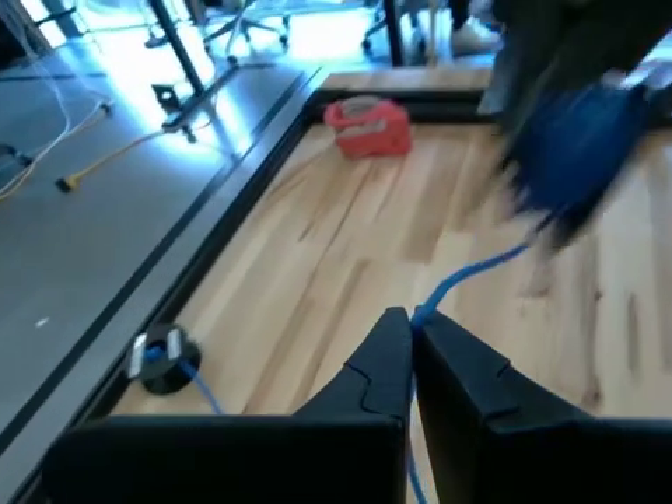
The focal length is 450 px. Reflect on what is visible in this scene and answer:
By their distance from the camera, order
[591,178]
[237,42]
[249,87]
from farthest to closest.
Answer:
[237,42], [249,87], [591,178]

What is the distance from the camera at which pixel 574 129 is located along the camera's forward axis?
0.190 metres

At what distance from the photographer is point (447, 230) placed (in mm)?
525

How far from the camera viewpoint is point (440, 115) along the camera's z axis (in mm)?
673

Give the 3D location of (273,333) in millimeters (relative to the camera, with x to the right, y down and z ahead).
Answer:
(-65, 87, 483)

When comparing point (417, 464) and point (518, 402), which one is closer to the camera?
point (518, 402)

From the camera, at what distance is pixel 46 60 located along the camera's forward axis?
14.045 ft

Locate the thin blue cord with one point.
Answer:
(471,273)

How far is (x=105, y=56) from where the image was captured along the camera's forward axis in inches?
160.98

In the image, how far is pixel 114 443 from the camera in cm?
3.6

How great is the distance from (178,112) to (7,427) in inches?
79.12

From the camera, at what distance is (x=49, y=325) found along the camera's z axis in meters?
1.871

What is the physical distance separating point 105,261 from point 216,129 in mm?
1036

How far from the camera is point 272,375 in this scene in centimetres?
44.8

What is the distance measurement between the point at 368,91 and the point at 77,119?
10.709ft

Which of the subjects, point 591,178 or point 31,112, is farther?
point 31,112

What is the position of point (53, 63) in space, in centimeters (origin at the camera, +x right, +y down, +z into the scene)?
(-257.2, -172.1, 426.5)

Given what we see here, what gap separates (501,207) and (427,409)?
1.582ft
